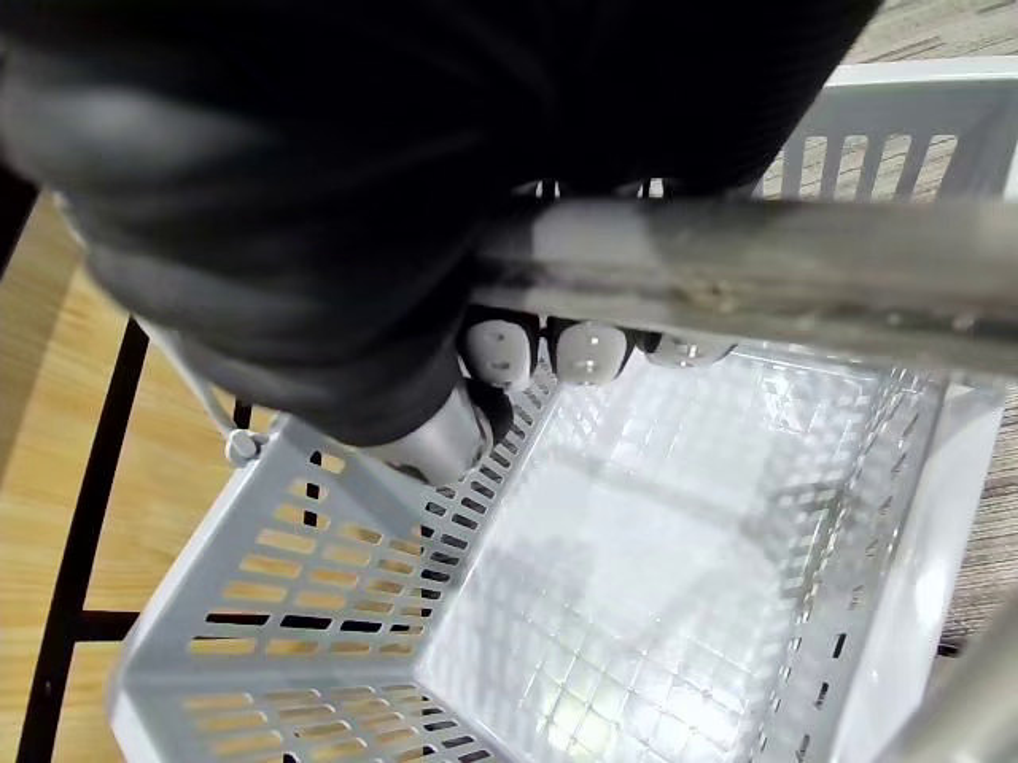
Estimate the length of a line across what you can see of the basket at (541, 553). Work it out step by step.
Physical size ≈ 28.2 cm
Endpoints: (182, 553), (959, 553)
Size in the image = 959 − 182 = 777 px
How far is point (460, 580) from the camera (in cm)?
35.6
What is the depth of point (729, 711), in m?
0.266
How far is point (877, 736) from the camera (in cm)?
11.3
